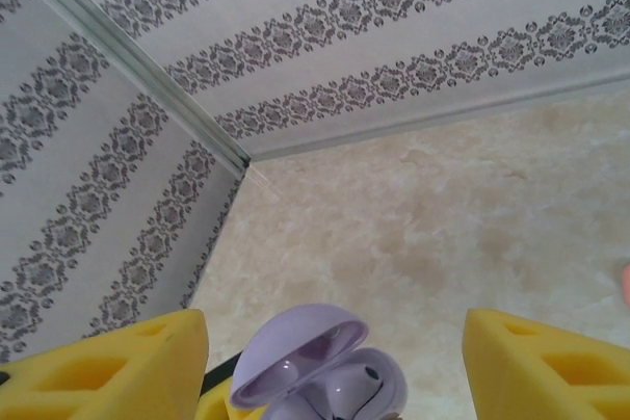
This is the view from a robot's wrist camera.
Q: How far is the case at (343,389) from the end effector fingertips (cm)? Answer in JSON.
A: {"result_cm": 3.4}
